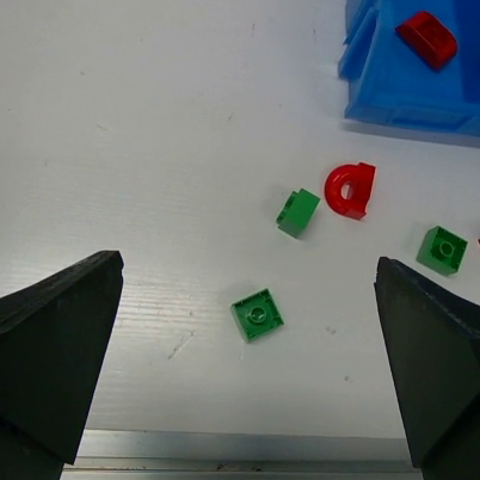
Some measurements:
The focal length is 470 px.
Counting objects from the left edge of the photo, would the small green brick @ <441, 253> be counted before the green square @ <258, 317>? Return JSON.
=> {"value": "no"}
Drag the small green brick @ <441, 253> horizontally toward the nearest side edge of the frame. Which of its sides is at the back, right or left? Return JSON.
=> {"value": "left"}
